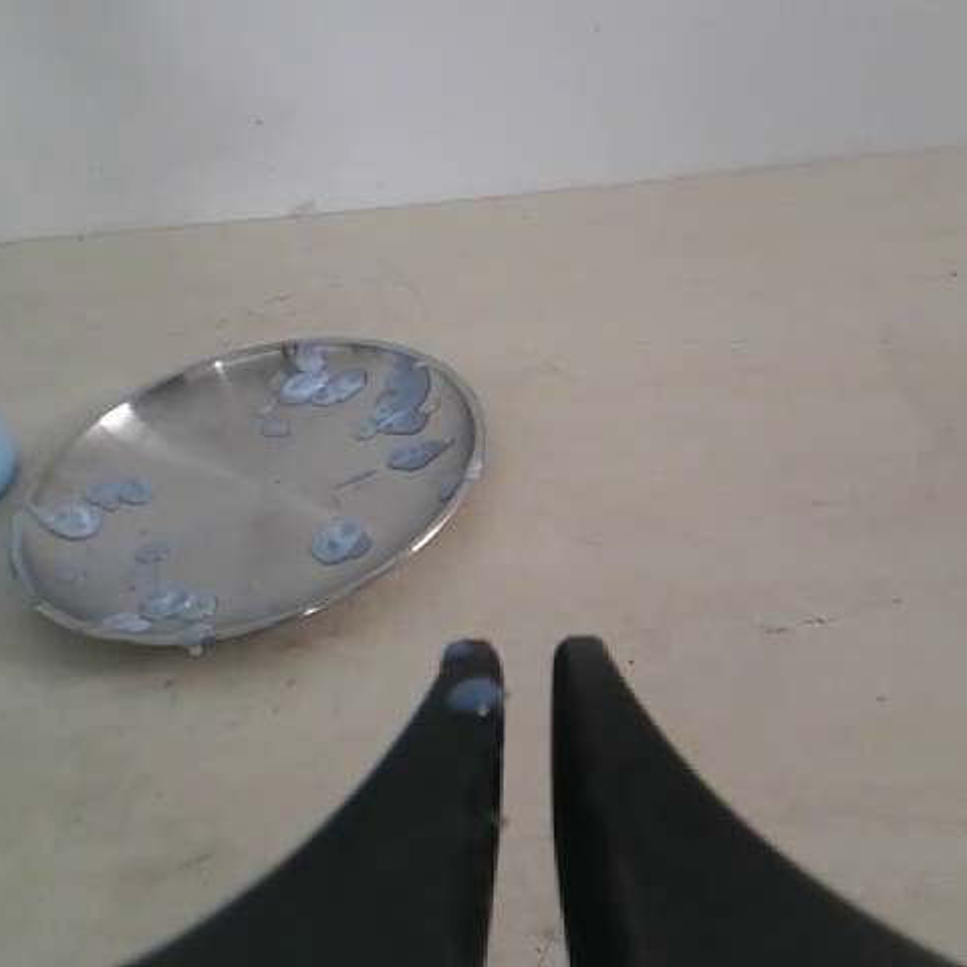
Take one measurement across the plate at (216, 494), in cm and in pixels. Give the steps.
Physical size ≈ 18.6 cm
Opposite edges: (12, 566), (482, 415)
Size in pixels = √((482 − 12)² + (566 − 415)²) = 494 px
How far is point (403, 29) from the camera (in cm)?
60.1
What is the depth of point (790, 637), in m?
0.319
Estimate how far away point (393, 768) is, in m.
0.087
